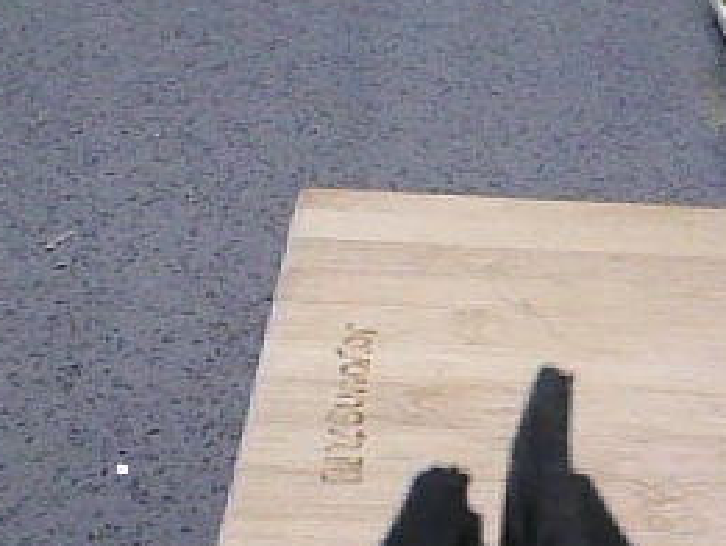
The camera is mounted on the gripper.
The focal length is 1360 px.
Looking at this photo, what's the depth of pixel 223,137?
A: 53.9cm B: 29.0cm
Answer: A
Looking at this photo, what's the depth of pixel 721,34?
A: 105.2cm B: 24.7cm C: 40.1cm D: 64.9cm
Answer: D
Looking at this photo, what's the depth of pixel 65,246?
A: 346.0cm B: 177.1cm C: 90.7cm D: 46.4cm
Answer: D
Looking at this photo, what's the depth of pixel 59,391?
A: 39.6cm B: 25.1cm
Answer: A
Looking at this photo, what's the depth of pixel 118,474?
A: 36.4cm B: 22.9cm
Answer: A
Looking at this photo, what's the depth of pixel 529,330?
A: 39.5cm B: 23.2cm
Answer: A
